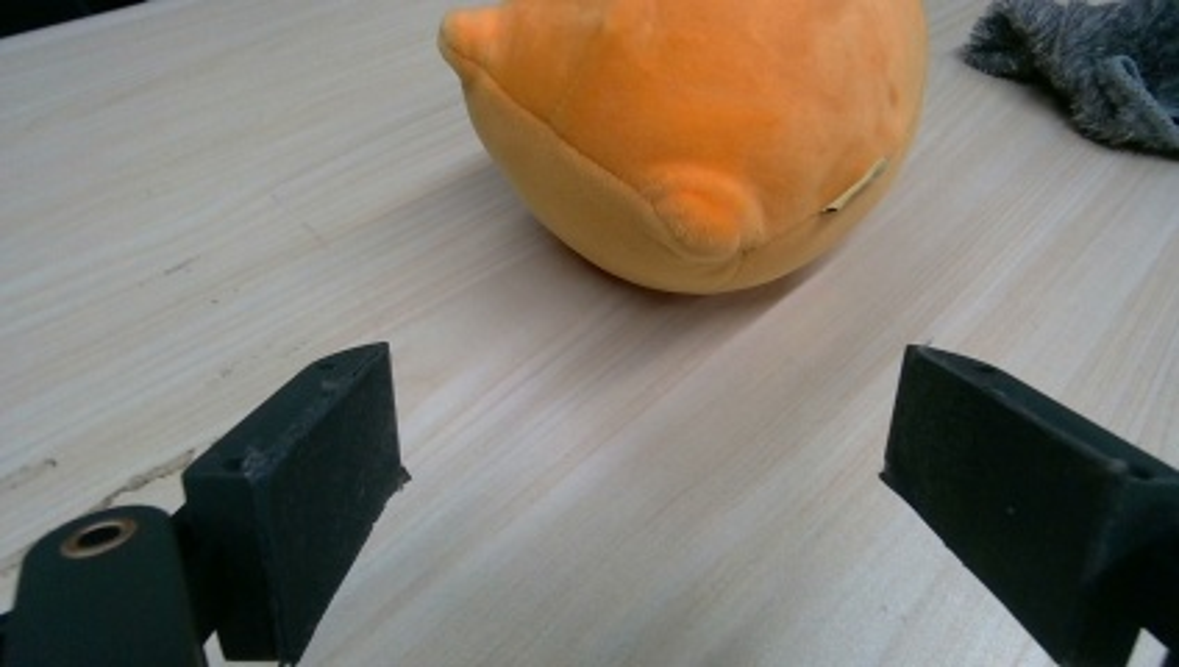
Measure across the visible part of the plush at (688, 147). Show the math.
Physical span ≈ 12.1 cm
Edge pixels: (485, 147), (910, 147)
Apparent span = 910 - 485 = 425 px
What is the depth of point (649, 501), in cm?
15.9
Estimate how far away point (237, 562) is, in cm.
6.3
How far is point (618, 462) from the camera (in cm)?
16.7
